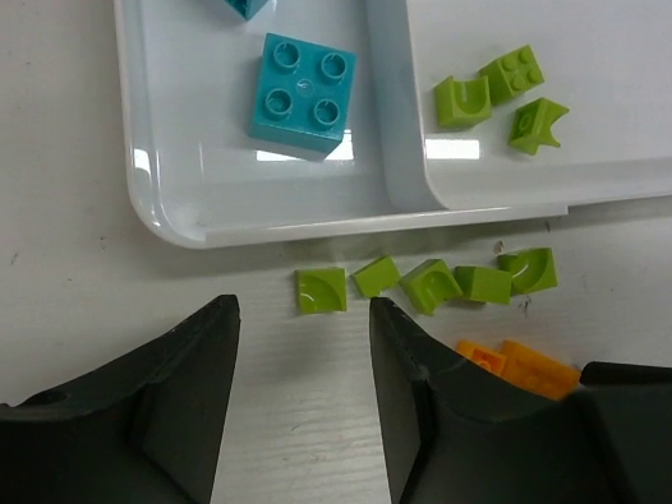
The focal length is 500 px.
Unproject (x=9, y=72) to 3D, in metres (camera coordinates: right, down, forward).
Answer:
(-0.111, -0.061, 0.167)

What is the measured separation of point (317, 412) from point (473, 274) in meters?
0.08

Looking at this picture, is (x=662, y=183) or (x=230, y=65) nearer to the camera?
(x=230, y=65)

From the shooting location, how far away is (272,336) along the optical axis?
18.5 centimetres

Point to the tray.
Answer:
(302, 223)

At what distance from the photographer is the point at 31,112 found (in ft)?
0.55

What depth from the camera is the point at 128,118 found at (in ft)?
0.44

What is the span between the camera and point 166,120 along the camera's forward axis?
175mm

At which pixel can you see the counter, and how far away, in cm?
(21, 258), 16.7 cm

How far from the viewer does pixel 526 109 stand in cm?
19.5

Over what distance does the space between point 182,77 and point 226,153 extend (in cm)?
3.1

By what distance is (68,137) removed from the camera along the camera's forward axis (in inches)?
6.72

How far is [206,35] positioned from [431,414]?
160mm

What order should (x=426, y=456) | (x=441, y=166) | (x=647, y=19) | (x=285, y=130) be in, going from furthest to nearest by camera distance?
(x=647, y=19)
(x=441, y=166)
(x=285, y=130)
(x=426, y=456)

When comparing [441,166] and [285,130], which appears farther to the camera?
[441,166]

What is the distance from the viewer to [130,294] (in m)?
0.17

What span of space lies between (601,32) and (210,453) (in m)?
0.22

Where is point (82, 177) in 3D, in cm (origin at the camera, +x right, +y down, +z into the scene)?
(-8.8, -2.6, 17.1)

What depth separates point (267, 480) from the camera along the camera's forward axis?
184 millimetres
